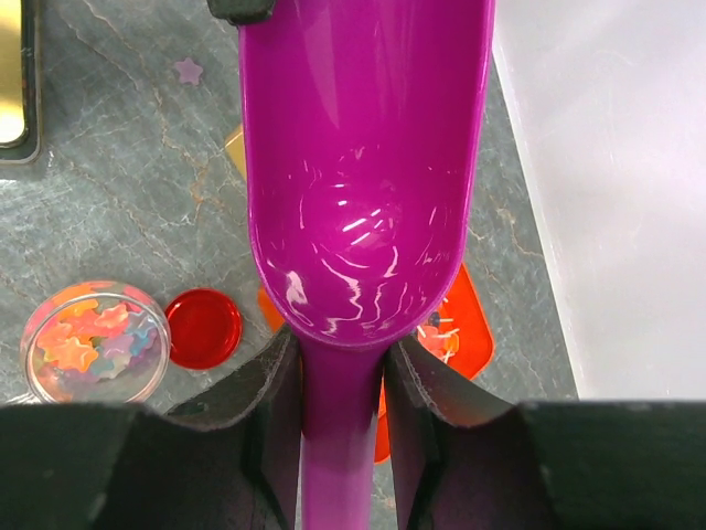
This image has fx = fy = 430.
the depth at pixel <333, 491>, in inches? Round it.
5 in.
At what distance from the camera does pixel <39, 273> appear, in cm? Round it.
30 cm.
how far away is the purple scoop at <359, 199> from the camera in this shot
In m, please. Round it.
0.12 m.
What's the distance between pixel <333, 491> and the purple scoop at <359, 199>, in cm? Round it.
9 cm.
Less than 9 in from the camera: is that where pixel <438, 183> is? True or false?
True.
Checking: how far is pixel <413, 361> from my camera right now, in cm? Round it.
10 cm.
